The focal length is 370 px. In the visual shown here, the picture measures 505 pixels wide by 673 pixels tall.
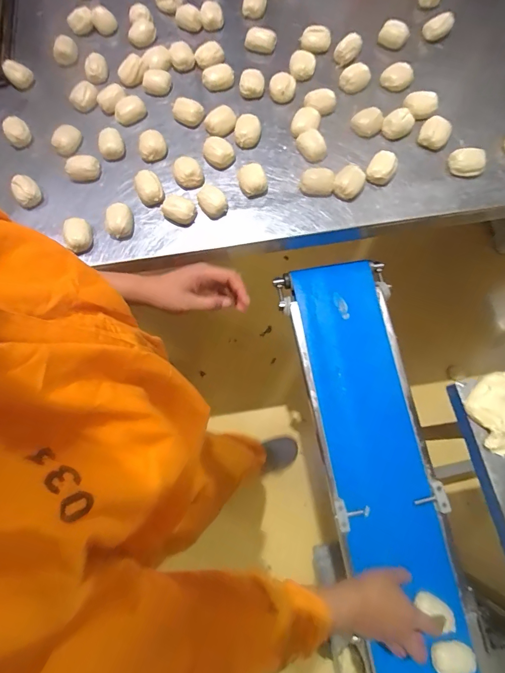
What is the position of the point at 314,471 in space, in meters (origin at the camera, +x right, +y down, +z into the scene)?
(0.228, 0.499, 1.364)

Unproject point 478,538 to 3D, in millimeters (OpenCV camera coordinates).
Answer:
(759, 680, 1239)

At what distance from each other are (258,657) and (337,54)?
3.244 ft

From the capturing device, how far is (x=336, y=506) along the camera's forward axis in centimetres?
60.8

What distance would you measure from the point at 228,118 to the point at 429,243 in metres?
1.303

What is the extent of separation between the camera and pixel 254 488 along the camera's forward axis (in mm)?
1138

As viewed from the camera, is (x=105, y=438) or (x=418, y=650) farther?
(x=418, y=650)

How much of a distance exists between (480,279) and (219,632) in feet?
5.773

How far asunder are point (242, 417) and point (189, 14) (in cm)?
117.9

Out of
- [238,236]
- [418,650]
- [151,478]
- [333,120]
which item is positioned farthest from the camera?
[333,120]

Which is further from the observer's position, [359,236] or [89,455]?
[359,236]

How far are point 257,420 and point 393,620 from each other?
0.973 m

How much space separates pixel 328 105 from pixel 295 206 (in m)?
0.220

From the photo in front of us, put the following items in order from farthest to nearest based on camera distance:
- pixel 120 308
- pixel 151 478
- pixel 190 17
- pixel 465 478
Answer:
pixel 465 478 → pixel 190 17 → pixel 120 308 → pixel 151 478

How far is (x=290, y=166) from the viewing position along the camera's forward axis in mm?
680

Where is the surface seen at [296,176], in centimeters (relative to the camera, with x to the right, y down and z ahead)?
(8.0, -29.1, 67.0)

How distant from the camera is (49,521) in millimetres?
186

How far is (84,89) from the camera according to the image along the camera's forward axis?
721 mm

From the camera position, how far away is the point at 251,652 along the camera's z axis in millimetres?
335

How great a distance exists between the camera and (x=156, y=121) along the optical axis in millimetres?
730

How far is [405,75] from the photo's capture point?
0.711 meters

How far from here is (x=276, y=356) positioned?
148.1 centimetres
